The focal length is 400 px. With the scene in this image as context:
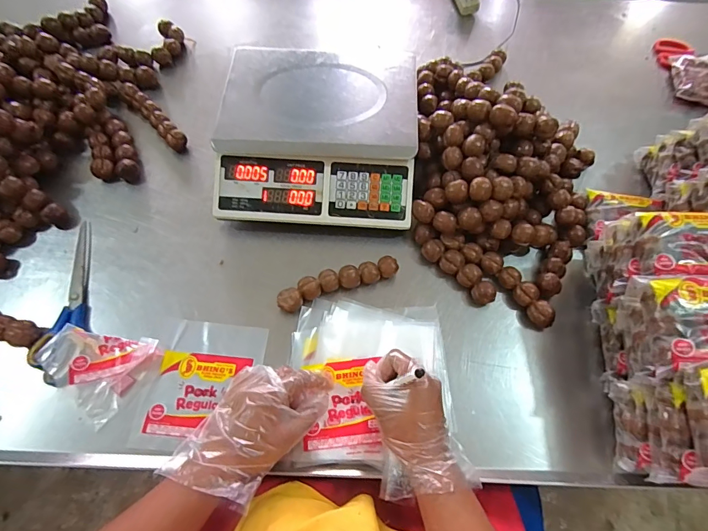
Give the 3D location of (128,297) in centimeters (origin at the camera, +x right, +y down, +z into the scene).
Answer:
(-34.7, 4.9, 61.1)

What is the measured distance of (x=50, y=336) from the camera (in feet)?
1.87

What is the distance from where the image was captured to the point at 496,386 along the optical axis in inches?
22.35

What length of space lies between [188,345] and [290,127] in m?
0.37

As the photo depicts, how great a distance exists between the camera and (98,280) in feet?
2.04

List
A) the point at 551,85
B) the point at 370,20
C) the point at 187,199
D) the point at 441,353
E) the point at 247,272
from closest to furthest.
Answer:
the point at 441,353, the point at 247,272, the point at 187,199, the point at 551,85, the point at 370,20

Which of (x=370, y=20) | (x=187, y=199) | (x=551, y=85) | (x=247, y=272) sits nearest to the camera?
(x=247, y=272)

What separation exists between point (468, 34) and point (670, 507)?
1.53 m

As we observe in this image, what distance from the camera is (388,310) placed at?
60.6 centimetres

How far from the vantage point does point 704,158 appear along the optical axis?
2.019ft

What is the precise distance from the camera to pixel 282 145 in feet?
2.07

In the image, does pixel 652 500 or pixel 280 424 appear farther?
pixel 652 500

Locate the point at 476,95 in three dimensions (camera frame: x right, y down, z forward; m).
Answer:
(0.209, -0.291, 0.681)

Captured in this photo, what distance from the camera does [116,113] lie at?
2.567 feet

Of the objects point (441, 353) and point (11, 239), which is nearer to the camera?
point (441, 353)

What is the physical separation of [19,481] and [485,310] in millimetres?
1423

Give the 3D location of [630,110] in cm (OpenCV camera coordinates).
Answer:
(56.2, -31.5, 80.9)

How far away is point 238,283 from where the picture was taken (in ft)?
2.06

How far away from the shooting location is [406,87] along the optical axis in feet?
2.22

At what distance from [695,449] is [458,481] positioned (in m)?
0.24

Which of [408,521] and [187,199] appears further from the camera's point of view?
[187,199]

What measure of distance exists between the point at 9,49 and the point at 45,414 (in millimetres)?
712

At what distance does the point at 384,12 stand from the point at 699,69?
0.68 metres
